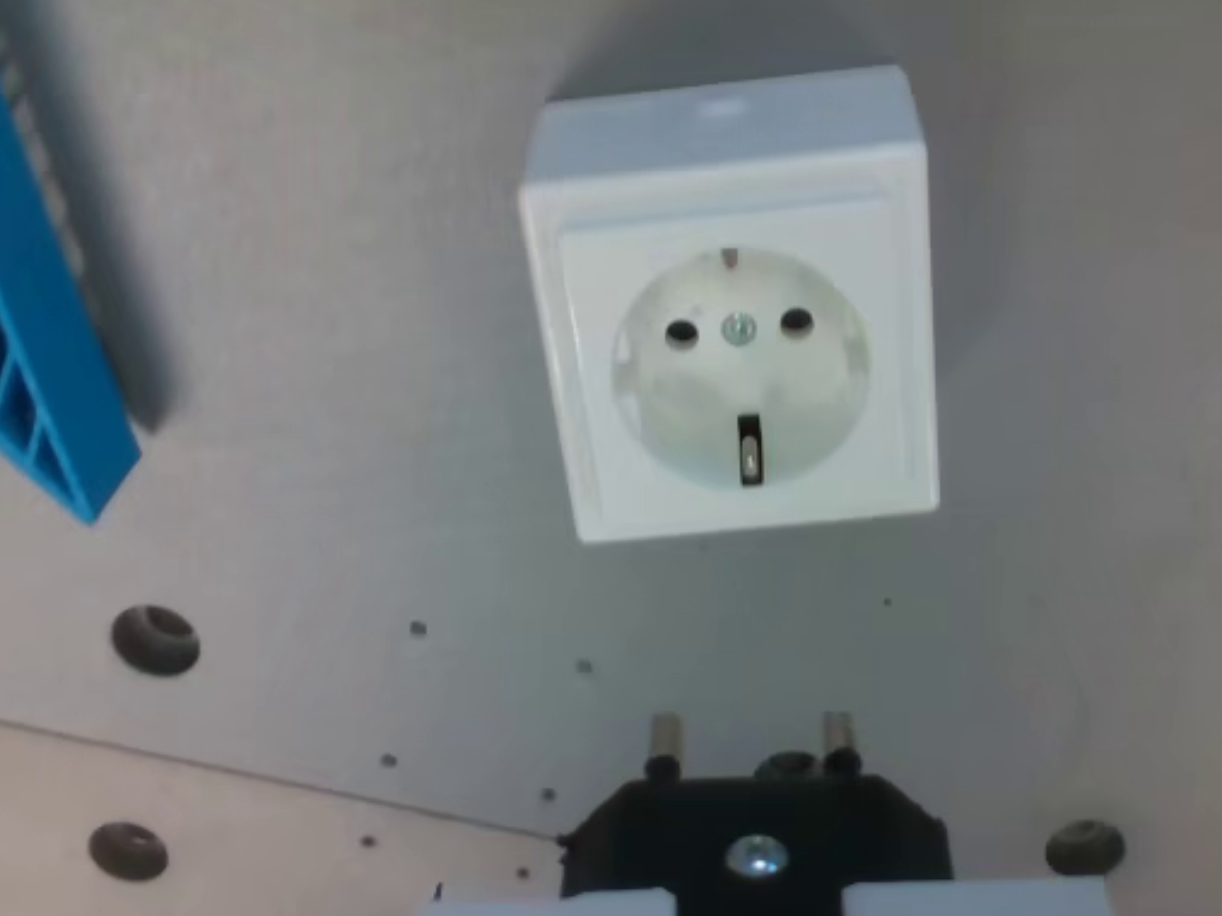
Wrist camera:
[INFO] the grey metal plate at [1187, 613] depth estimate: 307 mm
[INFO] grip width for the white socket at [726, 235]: 59 mm
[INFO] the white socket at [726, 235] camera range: 214 mm
